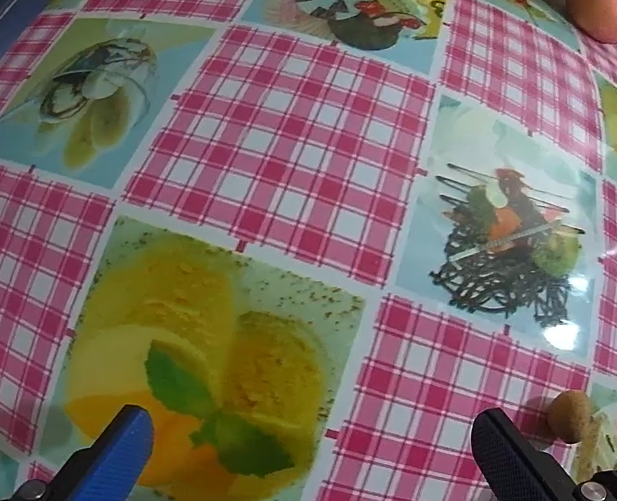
Question: Using depth, how far is the surface at 164,321 from the surface at 249,26?
a: 0.057 m b: 0.099 m c: 0.033 m d: 0.170 m
Answer: d

Question: Using depth, how far is the surface at 501,476 from the surface at 526,7?
a: 0.169 m b: 0.349 m
Answer: b

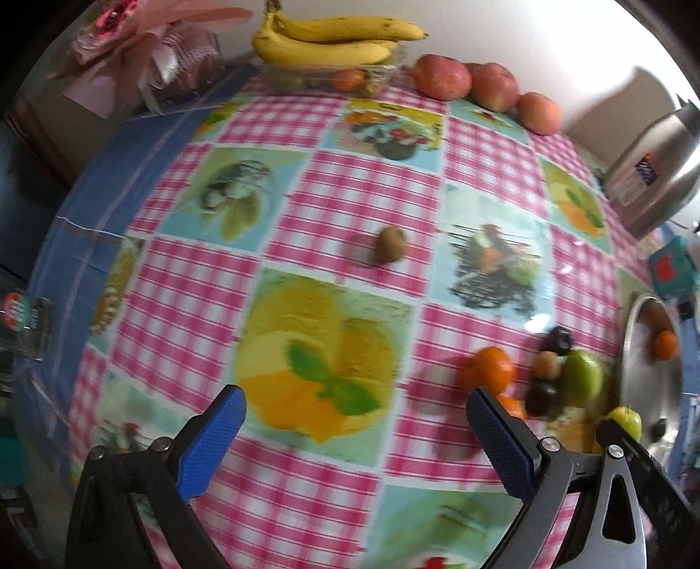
Question: Using depth, how far is the surface at 486,248 from the surface at 158,181?
a: 0.078 m b: 0.209 m c: 0.343 m d: 0.127 m
Answer: c

Question: Using depth, how far is the surface at 353,117 from the surface at 346,103?
a: 0.035 m b: 0.075 m c: 0.339 m d: 0.159 m
Answer: a

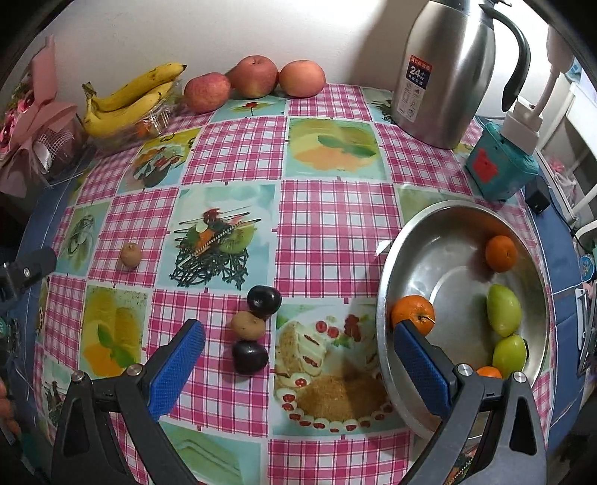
Question: Using depth, how far is the surface at 230,300 from the surface at 377,180?
a: 0.336 m b: 0.194 m c: 0.582 m
Answer: b

Question: Using depth, how far is the surface at 213,307 from the surface at 265,387?
a: 0.082 m b: 0.038 m c: 0.175 m
Answer: a

